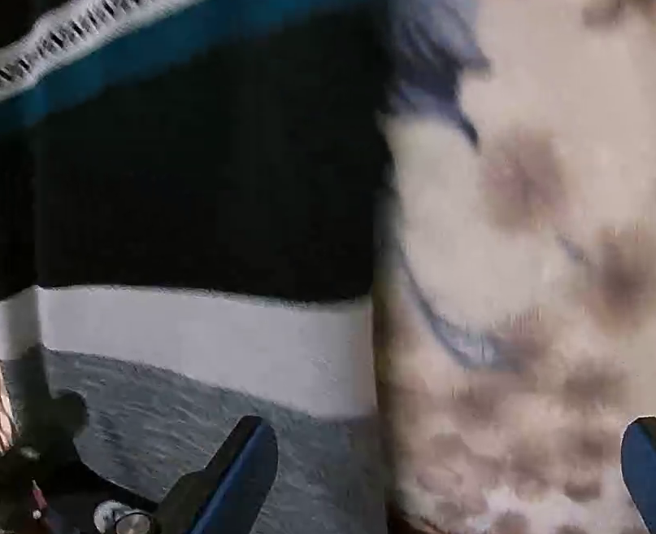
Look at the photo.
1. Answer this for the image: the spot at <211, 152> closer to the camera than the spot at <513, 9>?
No
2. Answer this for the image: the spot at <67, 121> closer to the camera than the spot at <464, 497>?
No
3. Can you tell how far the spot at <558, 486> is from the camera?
About 0.151 metres from the camera.
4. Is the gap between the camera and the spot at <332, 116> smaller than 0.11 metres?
No
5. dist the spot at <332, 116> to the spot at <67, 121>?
Around 0.139 metres, point to point.
